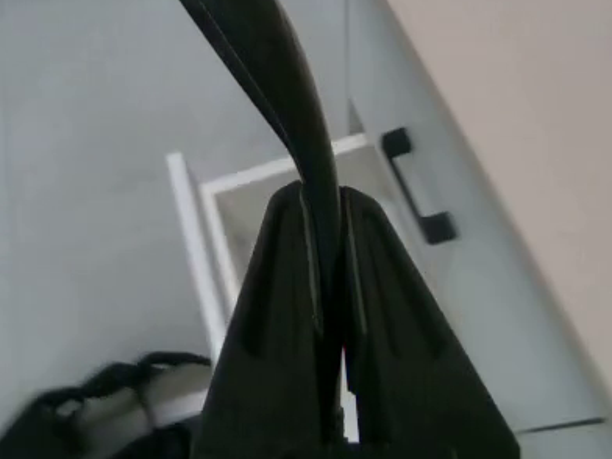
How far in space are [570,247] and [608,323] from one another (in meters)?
0.04

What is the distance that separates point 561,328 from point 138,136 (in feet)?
3.87

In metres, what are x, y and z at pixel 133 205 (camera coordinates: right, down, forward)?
(-0.408, -0.058, 1.184)

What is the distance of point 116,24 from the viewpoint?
4.613 ft

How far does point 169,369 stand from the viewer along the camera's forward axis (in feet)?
2.71

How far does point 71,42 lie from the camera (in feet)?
4.61

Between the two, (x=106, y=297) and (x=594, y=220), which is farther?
(x=106, y=297)

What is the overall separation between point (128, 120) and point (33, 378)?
0.65m

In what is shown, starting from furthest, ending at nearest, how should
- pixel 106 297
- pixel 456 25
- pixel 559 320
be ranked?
pixel 106 297
pixel 456 25
pixel 559 320

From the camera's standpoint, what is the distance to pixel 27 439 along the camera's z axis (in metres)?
0.75

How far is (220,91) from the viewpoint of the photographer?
4.125 feet

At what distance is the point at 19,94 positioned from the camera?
136.5cm

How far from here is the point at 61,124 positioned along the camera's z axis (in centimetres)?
130.3

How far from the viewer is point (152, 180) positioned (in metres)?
1.20

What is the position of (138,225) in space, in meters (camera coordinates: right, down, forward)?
(-0.388, -0.010, 1.161)

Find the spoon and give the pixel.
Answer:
(255, 44)

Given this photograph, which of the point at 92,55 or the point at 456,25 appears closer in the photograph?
the point at 456,25

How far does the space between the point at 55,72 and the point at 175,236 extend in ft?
2.14
